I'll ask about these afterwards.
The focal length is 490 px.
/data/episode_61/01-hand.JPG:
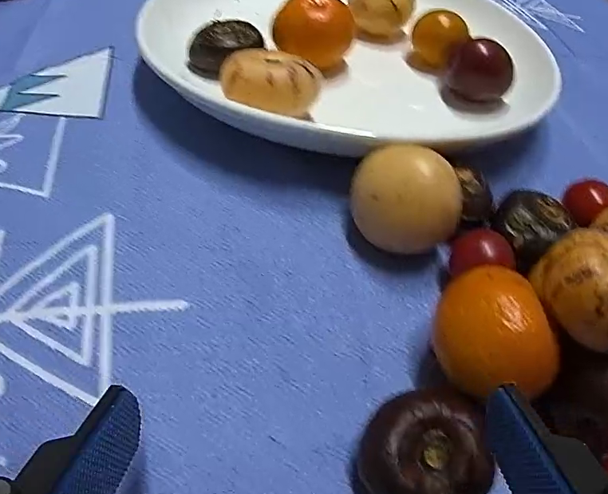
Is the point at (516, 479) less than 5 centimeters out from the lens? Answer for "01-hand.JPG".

no

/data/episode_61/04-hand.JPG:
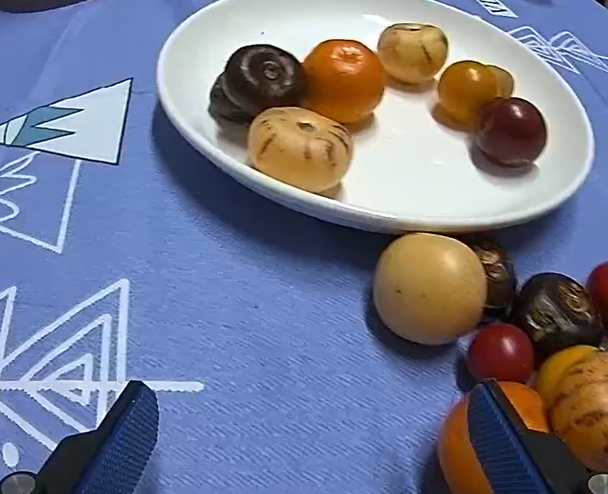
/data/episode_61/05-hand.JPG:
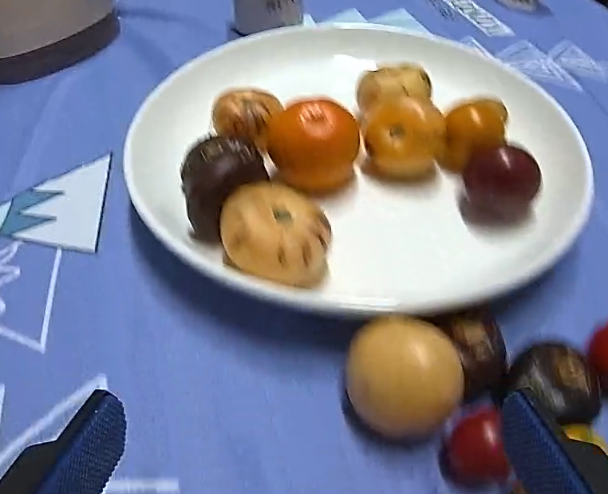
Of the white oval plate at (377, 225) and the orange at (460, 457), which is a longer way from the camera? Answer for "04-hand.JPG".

the white oval plate

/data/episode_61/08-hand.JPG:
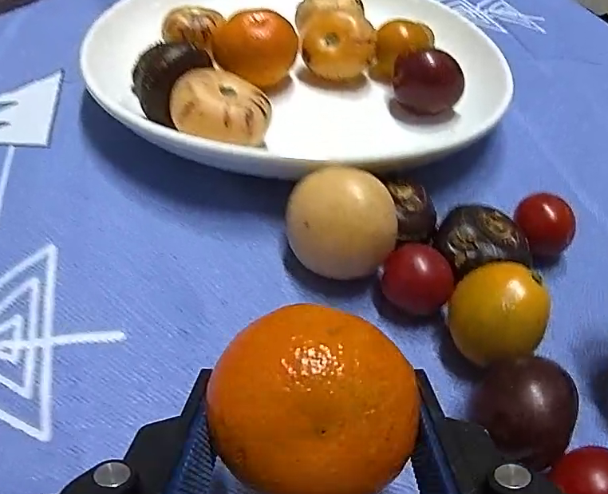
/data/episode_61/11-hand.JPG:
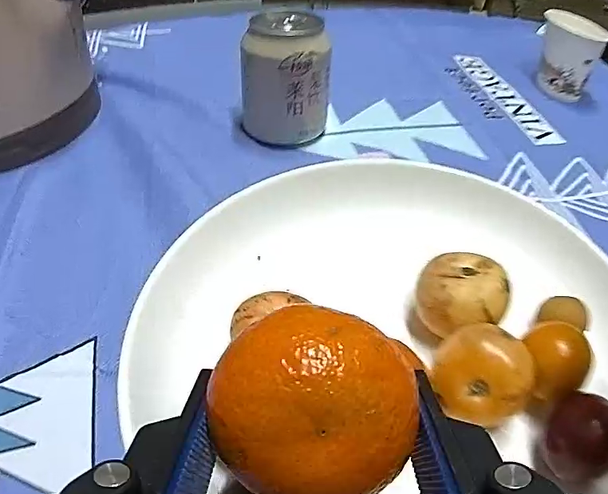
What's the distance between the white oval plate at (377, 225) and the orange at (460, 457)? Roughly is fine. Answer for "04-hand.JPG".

about 9 centimeters

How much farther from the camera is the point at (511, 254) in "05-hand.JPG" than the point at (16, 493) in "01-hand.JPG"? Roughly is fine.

15 centimeters

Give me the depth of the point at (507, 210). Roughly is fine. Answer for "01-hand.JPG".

about 19 centimeters

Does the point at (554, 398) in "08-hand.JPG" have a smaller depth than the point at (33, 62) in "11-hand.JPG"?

yes

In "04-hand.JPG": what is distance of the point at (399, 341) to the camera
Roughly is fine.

about 19 centimeters

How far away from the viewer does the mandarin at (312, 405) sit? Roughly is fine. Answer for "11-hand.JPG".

about 9 centimeters

